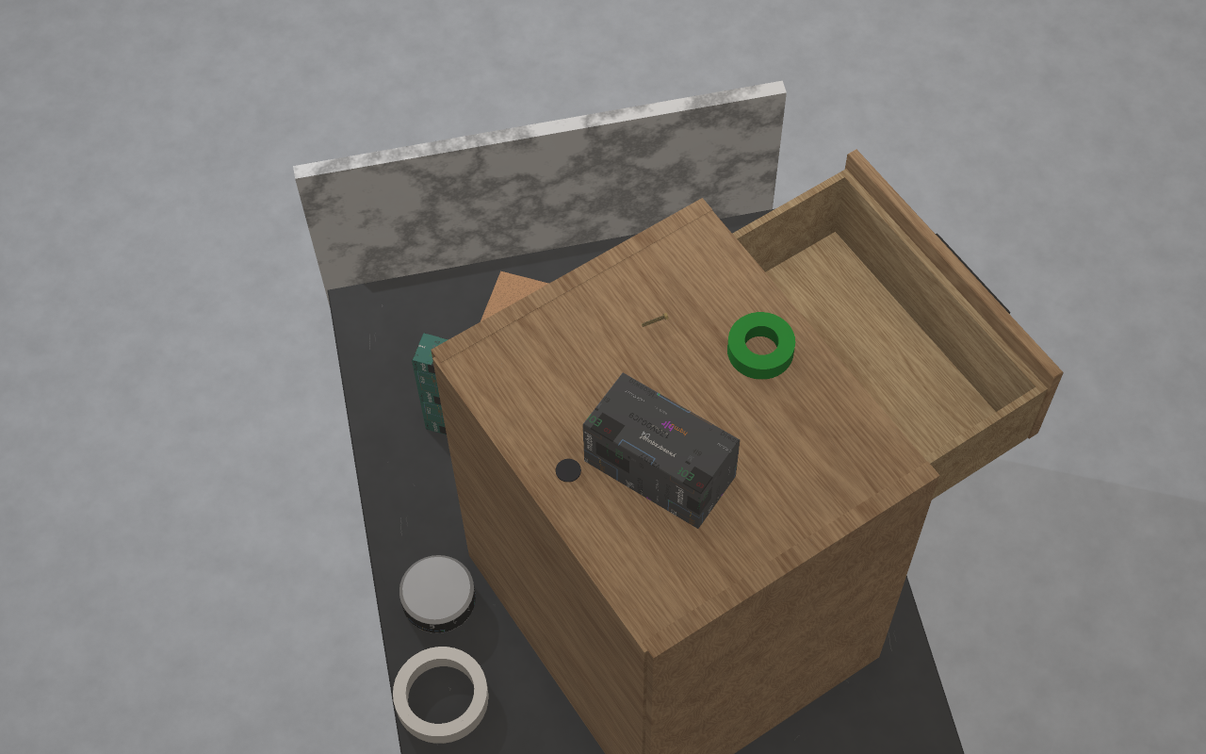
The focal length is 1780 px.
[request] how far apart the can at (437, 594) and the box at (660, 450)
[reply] 0.55 metres.
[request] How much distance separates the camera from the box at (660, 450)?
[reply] 1.56 metres.
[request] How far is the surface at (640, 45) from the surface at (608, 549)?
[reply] 1.98 metres.
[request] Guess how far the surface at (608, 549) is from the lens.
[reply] 1.59 metres.
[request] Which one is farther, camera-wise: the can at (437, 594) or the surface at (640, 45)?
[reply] The surface at (640, 45).
